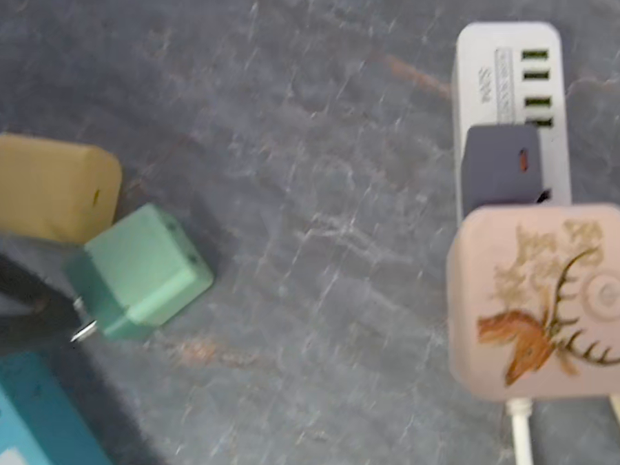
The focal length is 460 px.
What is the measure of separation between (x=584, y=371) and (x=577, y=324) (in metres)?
0.014

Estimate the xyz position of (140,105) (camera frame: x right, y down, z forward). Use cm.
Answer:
(-8.0, -5.7, 27.2)

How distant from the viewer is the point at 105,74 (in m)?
0.280

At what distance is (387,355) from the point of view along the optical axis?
8.57 inches

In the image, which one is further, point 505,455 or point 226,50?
point 226,50

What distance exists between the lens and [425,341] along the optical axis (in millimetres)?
216

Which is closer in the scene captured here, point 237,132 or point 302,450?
point 302,450

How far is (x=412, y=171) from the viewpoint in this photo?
236 mm

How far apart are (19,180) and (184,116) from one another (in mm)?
74

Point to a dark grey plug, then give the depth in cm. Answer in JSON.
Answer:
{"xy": [504, 168], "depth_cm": 16.4}

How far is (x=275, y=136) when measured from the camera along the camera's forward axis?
0.254 meters

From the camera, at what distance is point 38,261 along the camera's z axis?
0.867ft

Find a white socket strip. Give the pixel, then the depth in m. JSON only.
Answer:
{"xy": [509, 78], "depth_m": 0.207}

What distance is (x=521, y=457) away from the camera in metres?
0.181

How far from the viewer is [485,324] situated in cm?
13.0

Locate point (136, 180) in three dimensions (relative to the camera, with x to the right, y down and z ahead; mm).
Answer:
(-81, -22, 264)

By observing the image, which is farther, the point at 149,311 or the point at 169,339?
the point at 169,339

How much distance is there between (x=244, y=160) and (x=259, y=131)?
0.016m
